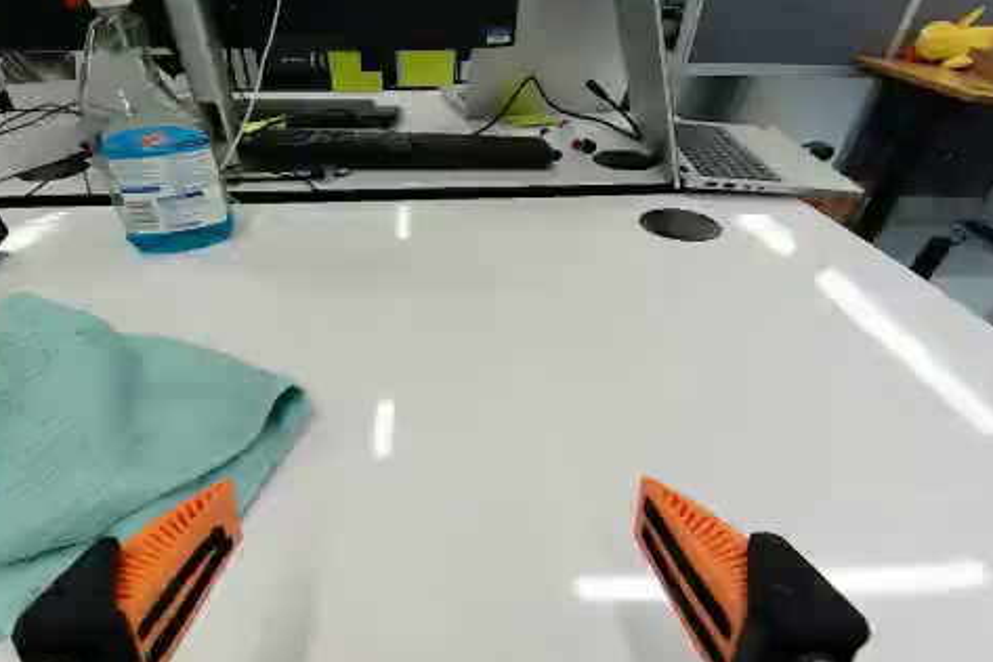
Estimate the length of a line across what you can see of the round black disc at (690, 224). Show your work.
Physical span ≈ 9.2 cm
Edges: (639, 224), (719, 224)
Apparent span = 719 - 639 = 80 px
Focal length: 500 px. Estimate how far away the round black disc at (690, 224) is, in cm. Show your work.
Depth = focal length × physical span / apparent span = 500 × 9.2 / 80 = 57.5 cm
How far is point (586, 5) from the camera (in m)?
0.80
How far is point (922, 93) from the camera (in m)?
1.78
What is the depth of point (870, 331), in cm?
41.9
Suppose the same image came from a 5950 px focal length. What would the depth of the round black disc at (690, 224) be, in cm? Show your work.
Depth = focal length × physical span / apparent span = 5950 × 9.2 / 80 = 684.2 cm
